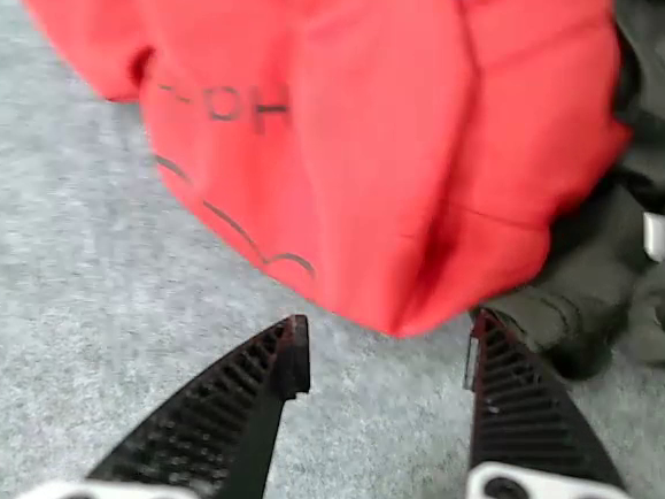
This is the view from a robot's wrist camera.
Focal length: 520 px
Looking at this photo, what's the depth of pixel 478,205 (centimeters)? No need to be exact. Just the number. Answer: 16
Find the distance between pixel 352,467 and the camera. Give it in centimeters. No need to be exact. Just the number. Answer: 23
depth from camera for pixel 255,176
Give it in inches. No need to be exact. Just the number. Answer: 7
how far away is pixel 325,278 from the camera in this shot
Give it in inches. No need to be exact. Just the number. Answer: 7
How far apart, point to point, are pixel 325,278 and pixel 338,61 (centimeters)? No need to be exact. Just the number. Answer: 7
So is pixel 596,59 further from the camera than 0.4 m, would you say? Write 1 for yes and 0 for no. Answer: 0
